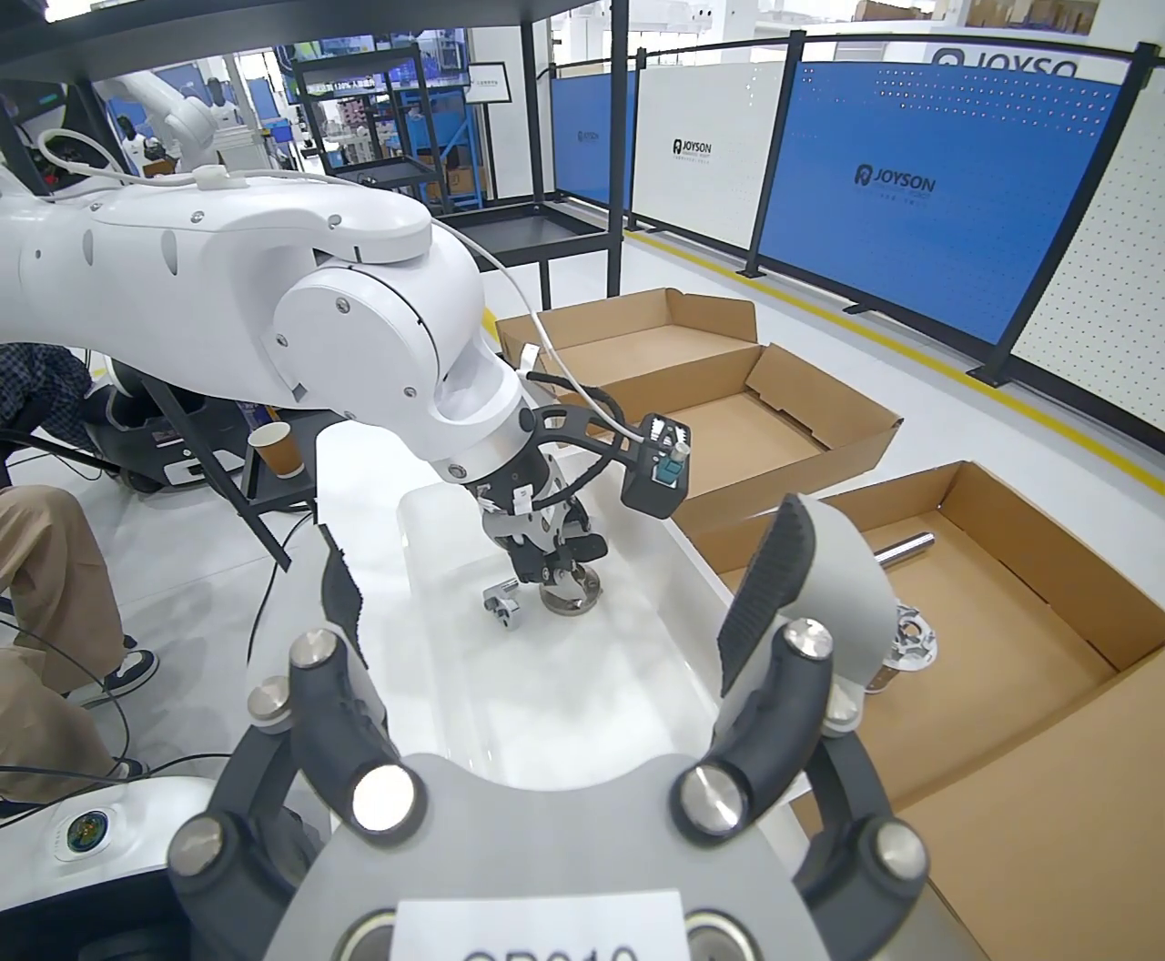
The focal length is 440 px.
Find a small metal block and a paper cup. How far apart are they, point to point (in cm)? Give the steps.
Small metal block: at (502, 606), depth ~ 36.5 cm
Paper cup: at (272, 452), depth ~ 83.5 cm
Difference in the image plane ~ 53.8 cm
Depth difference = 83.5 - 36.5 = 47.0 cm
Straight-line distance = sqrt(difference in the image plane**2 + depth difference**2) = sqrt(53.8**2 + 47.0**2) = 71.4 cm
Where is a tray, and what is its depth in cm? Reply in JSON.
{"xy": [565, 702], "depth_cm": 31.7}
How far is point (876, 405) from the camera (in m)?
0.453
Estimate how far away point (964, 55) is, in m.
1.318
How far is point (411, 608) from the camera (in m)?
0.376
